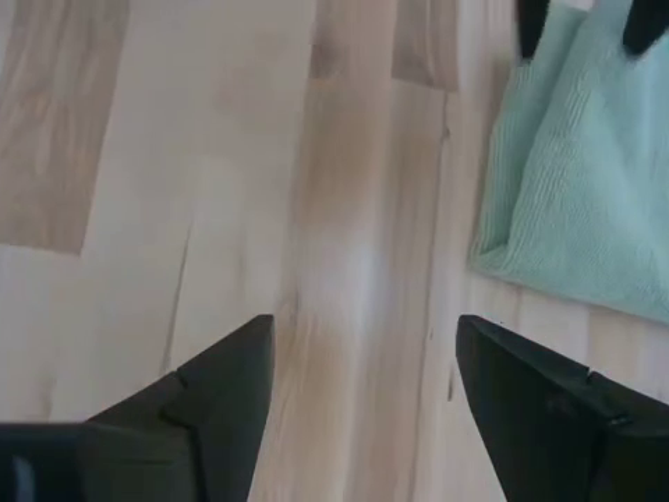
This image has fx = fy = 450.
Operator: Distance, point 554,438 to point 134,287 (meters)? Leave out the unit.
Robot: 0.177
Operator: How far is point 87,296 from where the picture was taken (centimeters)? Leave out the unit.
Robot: 19.2
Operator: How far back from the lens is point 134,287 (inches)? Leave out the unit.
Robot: 7.8
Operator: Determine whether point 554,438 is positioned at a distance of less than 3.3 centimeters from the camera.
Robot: No.
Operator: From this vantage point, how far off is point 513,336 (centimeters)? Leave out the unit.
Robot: 9.3
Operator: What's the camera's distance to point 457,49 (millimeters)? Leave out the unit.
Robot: 253
